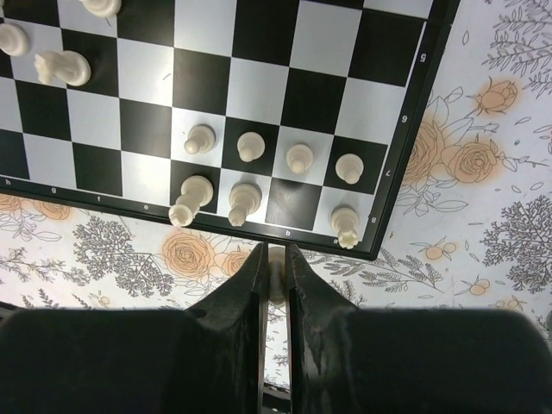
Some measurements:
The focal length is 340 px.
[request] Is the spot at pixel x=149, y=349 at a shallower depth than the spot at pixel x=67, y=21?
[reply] Yes
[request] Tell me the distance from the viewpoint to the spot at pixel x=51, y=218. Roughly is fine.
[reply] 25 centimeters
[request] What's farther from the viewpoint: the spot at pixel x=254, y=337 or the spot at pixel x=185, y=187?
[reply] The spot at pixel x=185, y=187
